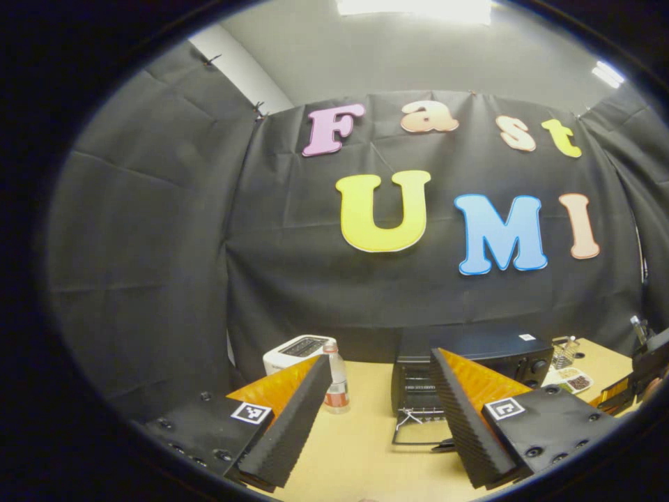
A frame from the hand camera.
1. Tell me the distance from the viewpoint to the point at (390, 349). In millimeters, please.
713 mm
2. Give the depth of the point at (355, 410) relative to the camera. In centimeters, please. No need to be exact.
44 cm
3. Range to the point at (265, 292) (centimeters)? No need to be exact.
87 cm
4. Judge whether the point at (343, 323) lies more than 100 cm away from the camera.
no
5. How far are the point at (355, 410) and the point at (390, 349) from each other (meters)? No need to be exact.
0.32 m
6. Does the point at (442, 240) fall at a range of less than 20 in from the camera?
no
